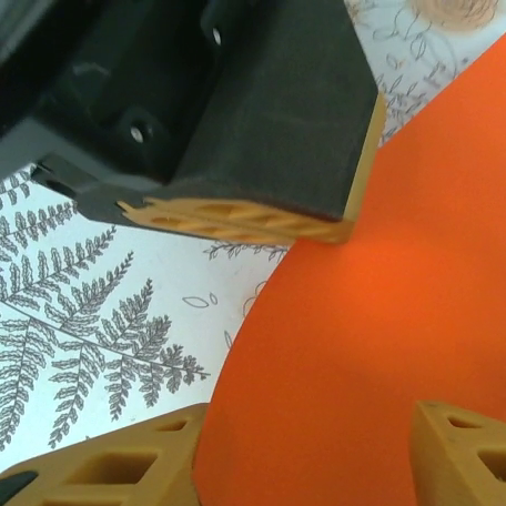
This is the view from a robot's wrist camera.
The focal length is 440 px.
- Give me the side offset to the sheet at [457, 255], measured from the fingertips. Give it in meters. Roughly is fine.
- Right: 0.05 m
- Give the along-axis distance from the fingertip plane to the sheet at [457, 255]. Give it in meters. Roughly is fine.
- ~0.06 m
